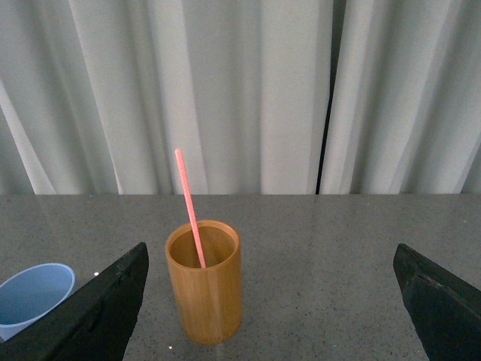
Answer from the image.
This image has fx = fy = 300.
[INFO] the blue cup at pixel (39, 289) relative to gripper: Left 235 mm, down 199 mm, forward 152 mm
